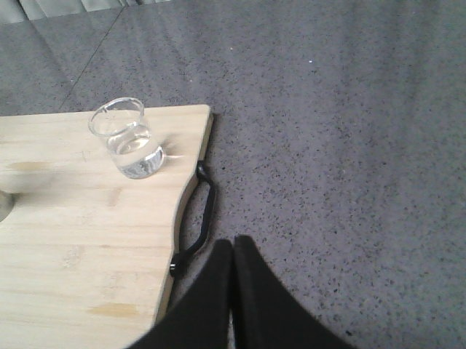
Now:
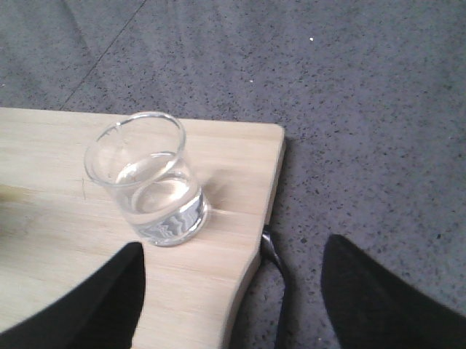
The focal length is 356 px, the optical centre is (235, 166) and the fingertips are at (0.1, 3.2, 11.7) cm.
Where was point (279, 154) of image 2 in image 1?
[207, 121]
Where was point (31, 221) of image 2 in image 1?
[52, 178]
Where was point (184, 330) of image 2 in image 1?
[153, 214]
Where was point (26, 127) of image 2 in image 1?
[35, 126]
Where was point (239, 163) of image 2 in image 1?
[182, 129]
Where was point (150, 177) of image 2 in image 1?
[127, 135]
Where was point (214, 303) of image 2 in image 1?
[169, 200]
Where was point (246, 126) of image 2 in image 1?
[186, 108]
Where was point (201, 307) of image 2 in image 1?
[162, 203]
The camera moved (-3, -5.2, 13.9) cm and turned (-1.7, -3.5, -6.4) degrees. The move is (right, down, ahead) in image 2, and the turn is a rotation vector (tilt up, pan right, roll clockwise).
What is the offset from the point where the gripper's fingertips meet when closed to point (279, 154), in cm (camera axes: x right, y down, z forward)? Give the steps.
Match in image 1: (207, 121)
Lens distortion: small
Corrected for the turn = (207, 121) rotated by (1.7, 3.5, 6.4) degrees = (234, 109)
Disparity in x = 234 - 279 = -45 px
Pixels from centre = 234 - 235 = -1 px
Depth = (focal length · move right - pixels from centre · move ahead) / disparity = (356 · (-3) - (-1) · 13.9) / (-45) = (-1068 - (-13.9)) / (-45) = -1054.1 / (-45) = 23.4 cm
Right of the camera = (x - centre x) · depth / focal length = (279 - 235) · 23.4 / 356 = 2.9 cm
Down from the camera = (y - centre y) · depth / focal length = (154 - 166) · 23.4 / 356 = -0.8 cm
From the fingertips = (right, down, depth) - fingertips = (2.9, -0.8, 23.4) - (0.1, 3.2, 11.7) = (2.8, -4.0, 11.7) cm
Between the fingers? no
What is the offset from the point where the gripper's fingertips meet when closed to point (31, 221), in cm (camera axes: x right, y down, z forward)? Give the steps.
Match in image 1: (52, 178)
Lens distortion: small
Corrected for the turn = (52, 178) rotated by (1.7, 3.5, 6.4) degrees = (79, 149)
Disparity in y = 149 - 221 = -72 px
Pixels from centre = 149 - 166 = -17 px
Depth = (focal length · move down - pixels from centre · move ahead) / disparity = (356 · (-5.2) - (-17) · 13.9) / (-72) = (-1851.2 - (-236.3)) / (-72) = -1614.9 / (-72) = 22.4 cm
Right of the camera = (x - centre x) · depth / focal length = (31 - 235) · 22.4 / 356 = -12.8 cm
Down from the camera = (y - centre y) · depth / focal length = (221 - 166) · 22.4 / 356 = 3.5 cm
From the fingertips = (right, down, depth) - fingertips = (-12.8, 3.5, 22.4) - (0.1, 3.2, 11.7) = (-12.9, 0.3, 10.7) cm
Between the fingers? no
